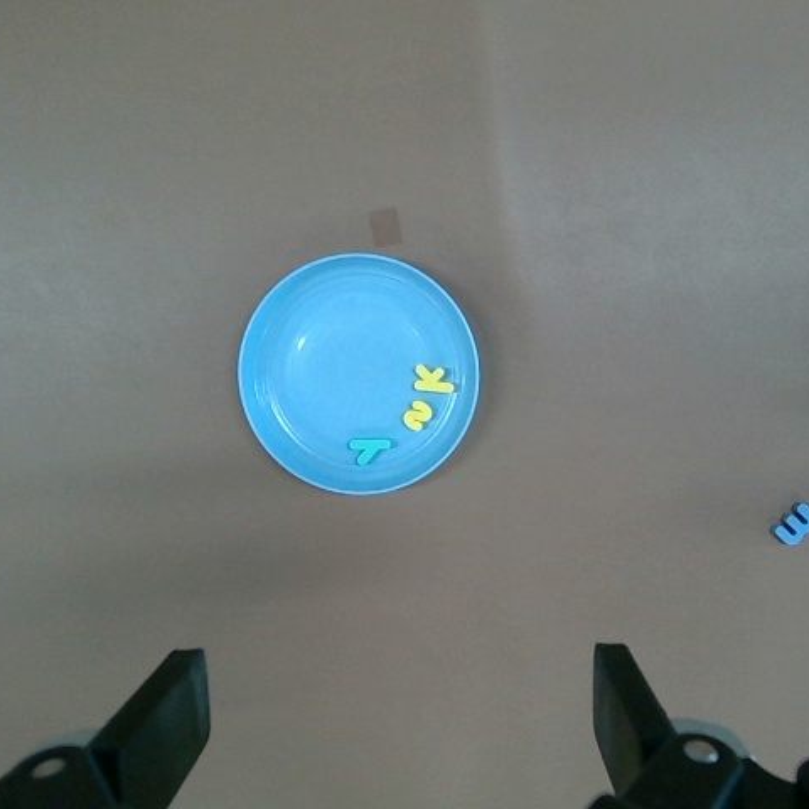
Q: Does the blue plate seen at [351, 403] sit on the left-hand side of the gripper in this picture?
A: yes
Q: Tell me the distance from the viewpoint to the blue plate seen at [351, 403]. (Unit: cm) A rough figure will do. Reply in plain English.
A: About 56 centimetres from the camera.
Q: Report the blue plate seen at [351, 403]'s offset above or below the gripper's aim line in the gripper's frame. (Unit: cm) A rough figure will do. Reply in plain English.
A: That's 3 centimetres up, gripper frame.
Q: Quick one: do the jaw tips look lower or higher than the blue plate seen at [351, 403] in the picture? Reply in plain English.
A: The jaw tips are lower in the picture.
